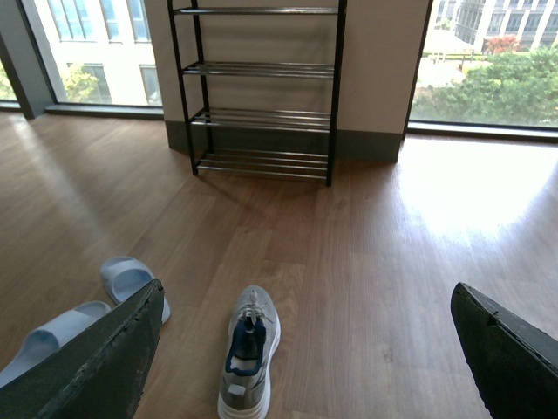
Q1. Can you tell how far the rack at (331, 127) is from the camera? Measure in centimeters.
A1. 119.4 cm

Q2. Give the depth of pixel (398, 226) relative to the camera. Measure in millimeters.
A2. 1004 mm

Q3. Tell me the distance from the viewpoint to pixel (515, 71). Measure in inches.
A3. 59.6 in

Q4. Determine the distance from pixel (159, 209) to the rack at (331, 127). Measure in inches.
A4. 25.0 in

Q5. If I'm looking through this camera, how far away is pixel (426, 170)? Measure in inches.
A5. 51.7 in

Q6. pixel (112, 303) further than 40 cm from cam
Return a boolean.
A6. True

